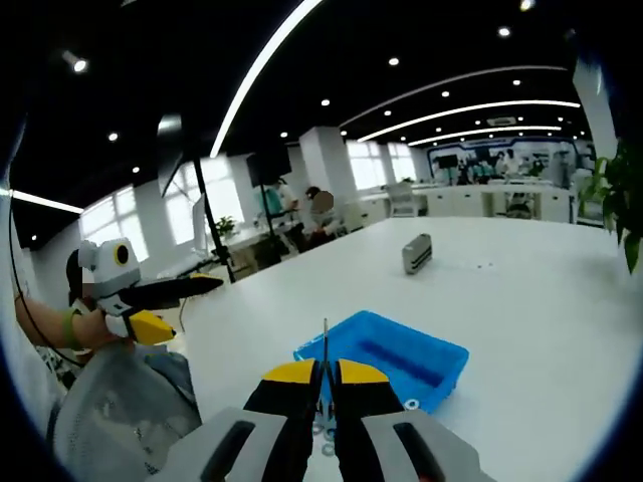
Query: how much deeper in the frame is point (431, 271) than point (165, 331)
I need it in metres.
Result: 0.330 m.
Query: how much deeper in the frame is point (352, 138) than point (492, 299)
I need it in metres.
Result: 4.617 m.
Query: Is point (173, 191) located more distant from the camera compared to point (168, 387)?
Result: Yes.
Query: Measure how far point (352, 138) and point (168, 387) are from each other. I need it in metres.
Result: 5.832 m.
